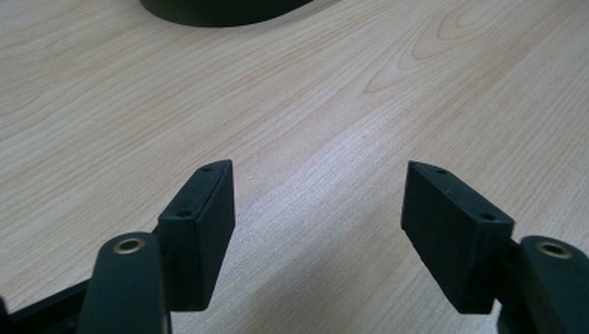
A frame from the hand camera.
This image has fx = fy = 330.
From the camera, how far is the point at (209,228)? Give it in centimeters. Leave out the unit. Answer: 7.5
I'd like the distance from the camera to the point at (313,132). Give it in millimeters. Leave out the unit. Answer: 169
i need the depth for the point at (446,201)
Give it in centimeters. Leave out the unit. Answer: 7.9
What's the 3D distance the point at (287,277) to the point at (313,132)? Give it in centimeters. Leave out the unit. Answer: 7.5
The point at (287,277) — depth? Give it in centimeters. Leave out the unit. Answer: 12.6
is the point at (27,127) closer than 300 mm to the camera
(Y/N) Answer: Y
